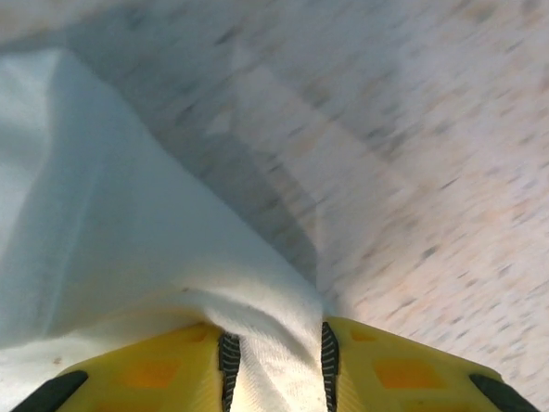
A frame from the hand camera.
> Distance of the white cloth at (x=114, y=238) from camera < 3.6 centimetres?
No.
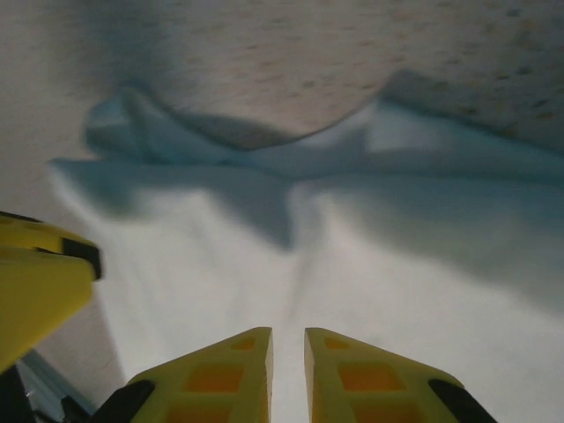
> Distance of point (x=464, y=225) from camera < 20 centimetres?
Yes.
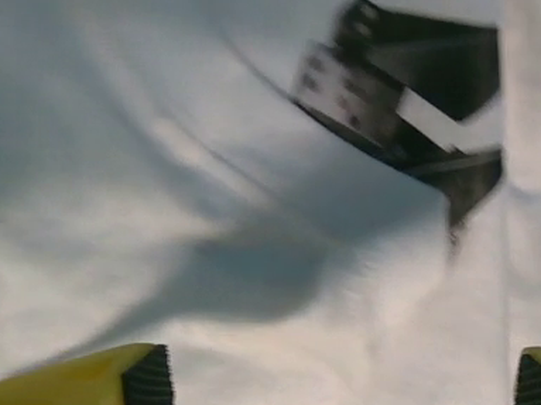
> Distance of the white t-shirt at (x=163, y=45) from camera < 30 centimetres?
Yes.
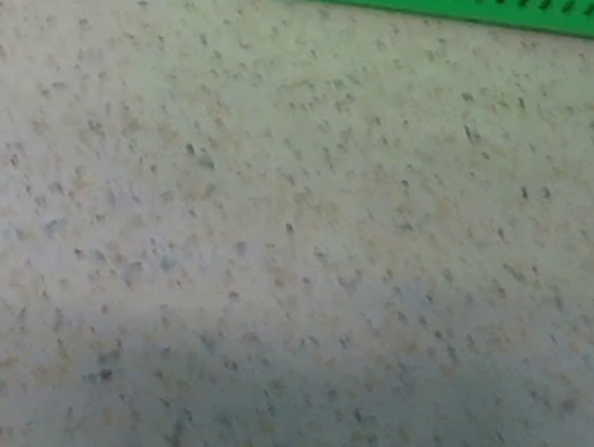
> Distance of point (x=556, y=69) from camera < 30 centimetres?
Yes.
